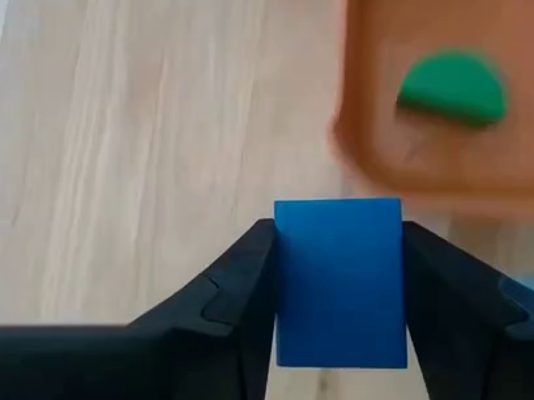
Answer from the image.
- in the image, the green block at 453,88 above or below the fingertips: above
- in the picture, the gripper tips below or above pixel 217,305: above
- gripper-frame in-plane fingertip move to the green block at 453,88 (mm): right: 49 and up: 31
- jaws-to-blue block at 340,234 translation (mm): right: 0, up: 9 and back: 9
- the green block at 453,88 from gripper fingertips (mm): 86
